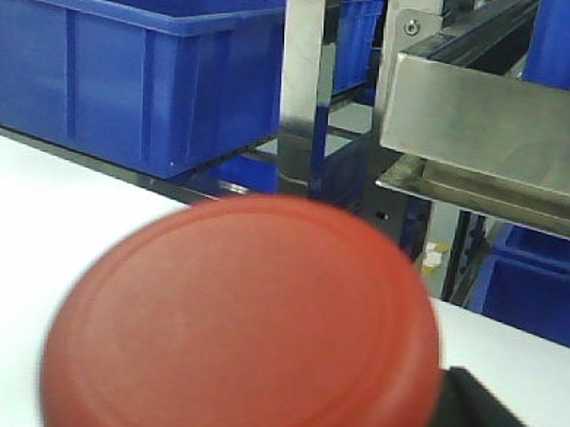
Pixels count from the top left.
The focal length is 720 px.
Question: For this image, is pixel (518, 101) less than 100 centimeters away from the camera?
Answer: Yep.

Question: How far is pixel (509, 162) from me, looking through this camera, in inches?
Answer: 19.6 inches.

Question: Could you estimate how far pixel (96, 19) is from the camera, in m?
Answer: 0.742 meters.

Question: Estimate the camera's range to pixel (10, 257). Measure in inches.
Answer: 22.5 inches.

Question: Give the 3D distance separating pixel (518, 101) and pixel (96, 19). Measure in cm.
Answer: 45.1 centimeters.

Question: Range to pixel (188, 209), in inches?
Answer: 3.6 inches.

